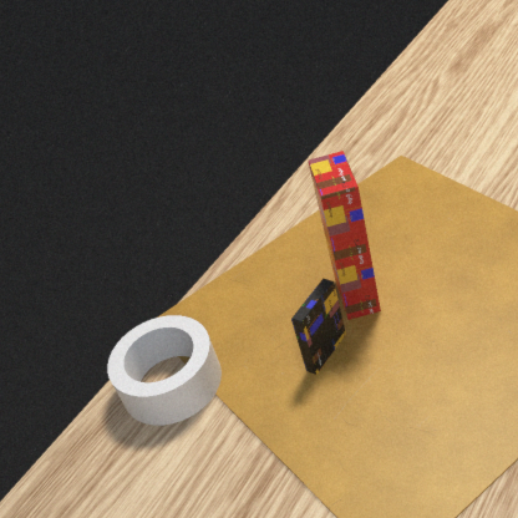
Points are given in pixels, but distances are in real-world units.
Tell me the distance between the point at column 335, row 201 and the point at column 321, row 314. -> 11.9 centimetres.
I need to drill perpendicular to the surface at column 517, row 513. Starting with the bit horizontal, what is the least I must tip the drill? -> 90°.
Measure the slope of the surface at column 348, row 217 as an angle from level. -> 90°.
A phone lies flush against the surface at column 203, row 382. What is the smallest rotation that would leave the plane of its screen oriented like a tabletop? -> 90°.
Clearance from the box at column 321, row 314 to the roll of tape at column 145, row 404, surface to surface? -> 9.4 centimetres.
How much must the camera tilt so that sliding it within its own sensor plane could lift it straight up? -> 40°.
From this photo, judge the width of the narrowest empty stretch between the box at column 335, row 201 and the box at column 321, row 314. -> 1.9 centimetres.
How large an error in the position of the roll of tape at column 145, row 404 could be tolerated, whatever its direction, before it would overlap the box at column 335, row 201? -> 14.9 centimetres.
